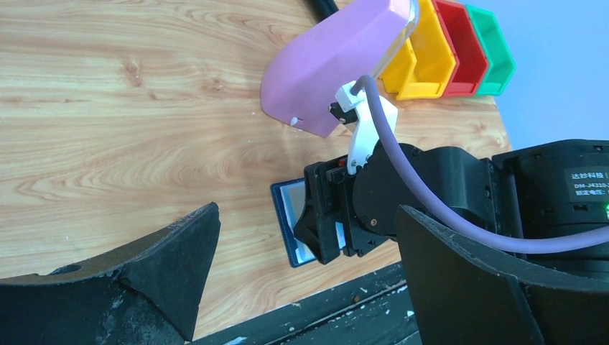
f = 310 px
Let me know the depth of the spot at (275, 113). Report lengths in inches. 15.8 inches.
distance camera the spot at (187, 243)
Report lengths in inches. 4.3 inches.
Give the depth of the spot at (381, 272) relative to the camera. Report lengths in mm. 445 millimeters.
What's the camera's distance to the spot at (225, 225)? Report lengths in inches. 13.4 inches.
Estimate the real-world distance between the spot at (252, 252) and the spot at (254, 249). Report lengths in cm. 0.5 centimeters.
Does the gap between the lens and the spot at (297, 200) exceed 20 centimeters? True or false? True.
